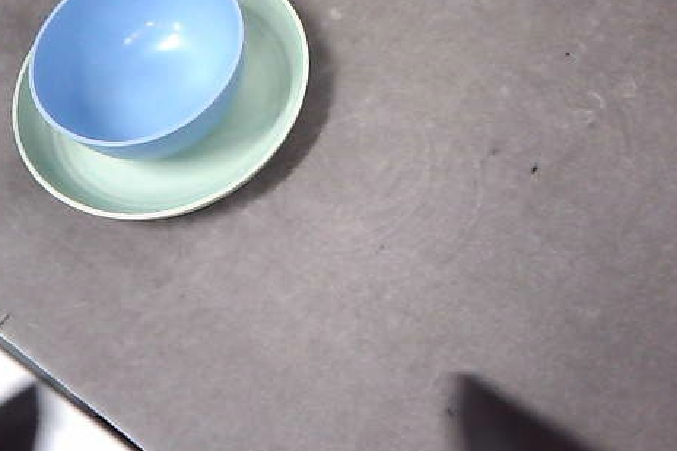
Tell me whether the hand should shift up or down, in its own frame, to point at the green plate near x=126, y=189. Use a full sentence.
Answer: For pointing at the green plate near x=126, y=189, the required vertical shift in gripper coordinates is down.
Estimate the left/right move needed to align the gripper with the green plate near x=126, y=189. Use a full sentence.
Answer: To be in line with the green plate near x=126, y=189, the fingertips should slide 80 millimeters to the left.
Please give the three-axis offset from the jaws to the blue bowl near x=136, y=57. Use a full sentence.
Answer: The three-part move needed to put the fingertips on the blue bowl near x=136, y=57 is 77 millimeters to the left, 24 millimeters up and 359 millimeters forward.
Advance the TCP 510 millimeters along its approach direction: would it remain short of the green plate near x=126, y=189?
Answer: no
